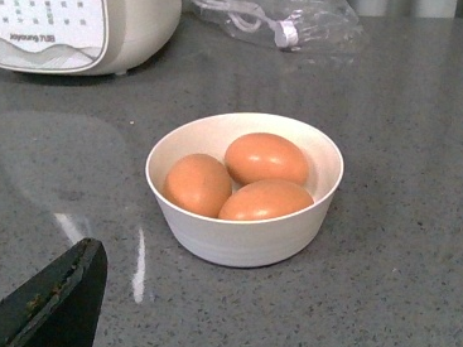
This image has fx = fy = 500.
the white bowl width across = 11.0 centimeters
